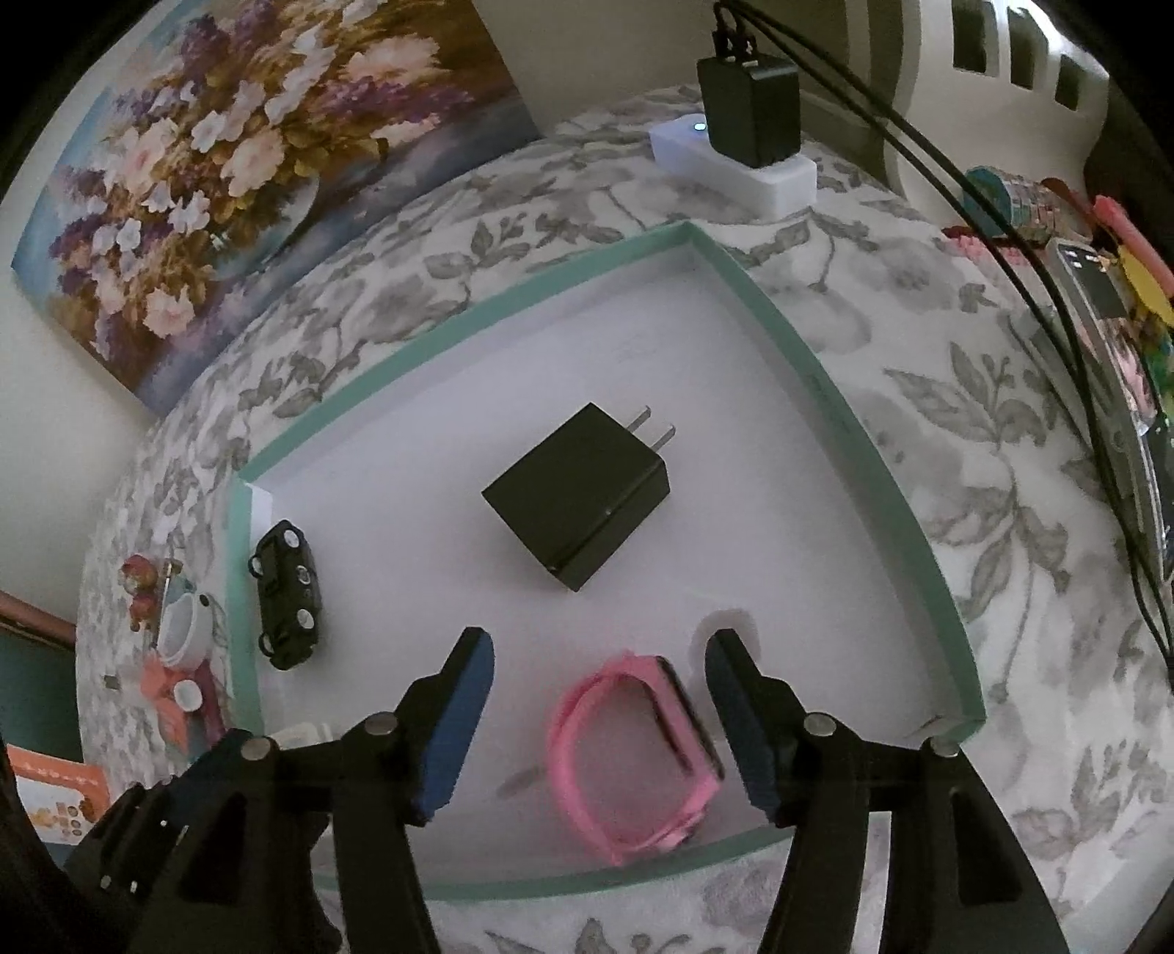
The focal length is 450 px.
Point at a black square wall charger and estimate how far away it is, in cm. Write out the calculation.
Pixel: (585, 488)
Opposite edges: (525, 545), (635, 435)
Size in pixels = √((635 − 525)² + (545 − 435)²) = 156 px
Actual size ≈ 5.0 cm
Distance from the camera = focal length × actual size / size in pixels = 450 × 5.0 / 156 = 14.4 cm
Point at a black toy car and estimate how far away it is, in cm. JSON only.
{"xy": [279, 564], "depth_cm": 18.0}
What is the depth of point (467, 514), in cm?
18.6
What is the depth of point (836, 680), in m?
0.127
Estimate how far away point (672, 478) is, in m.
0.166
